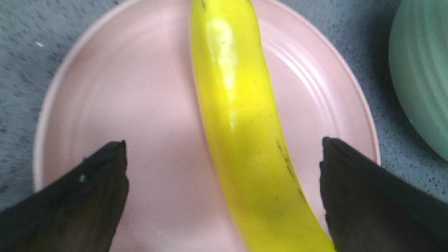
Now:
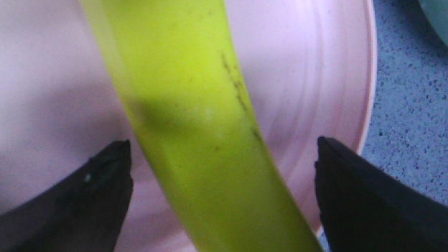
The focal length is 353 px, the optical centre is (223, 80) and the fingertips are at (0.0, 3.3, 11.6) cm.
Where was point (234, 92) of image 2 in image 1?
[284, 163]
